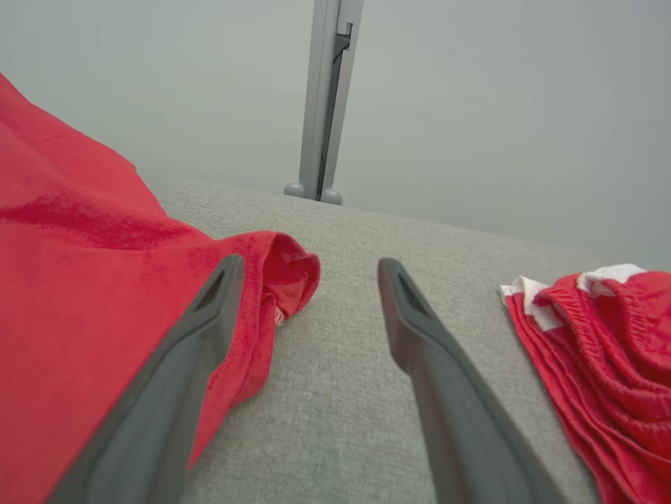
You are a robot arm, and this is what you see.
How far does the grey upright post at <327, 99> lie from the point of view of this shot? (in centimetres) Leave out the unit.
55.4
is the garment at <8, 293> nearer to camera compared to the surface at <669, 248>
Return a boolean.
True
How far into the scene is the surface at <33, 141>, counting from the camera? (in centimetres) Leave out the unit.
23.0
In this photo, does the surface at <404, 180> lie less than 30 centimetres from the point the shot was taken from? Return a boolean.
False
depth from camera for the surface at <593, 421>
(in centimetres) Leave out the unit.
15.9
Tell me the distance between the garment at <8, 293> and the grey upright post at <327, 99>. (in centimetres) Leave out the unit.
50.1
quick q: the surface at <42, 215> farther from cam than the surface at <324, 423>? Return a boolean.
True
Tell me the distance between the camera and the surface at <188, 341>. (in centimetres) Leave out the unit.
7.3
